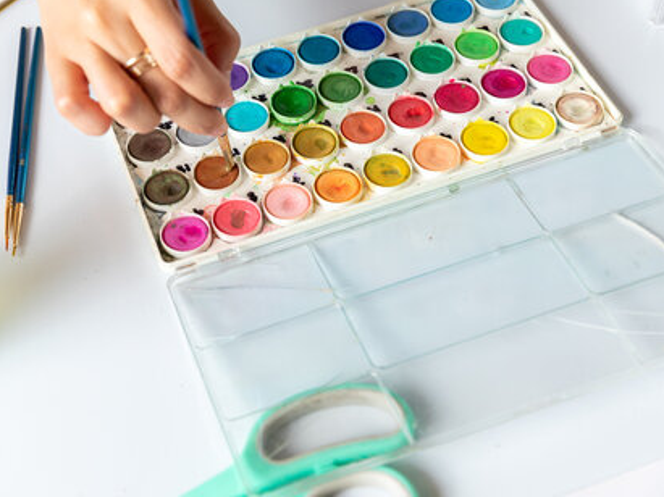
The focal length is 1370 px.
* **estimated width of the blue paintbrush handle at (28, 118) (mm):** 5
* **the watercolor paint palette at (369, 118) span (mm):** 265
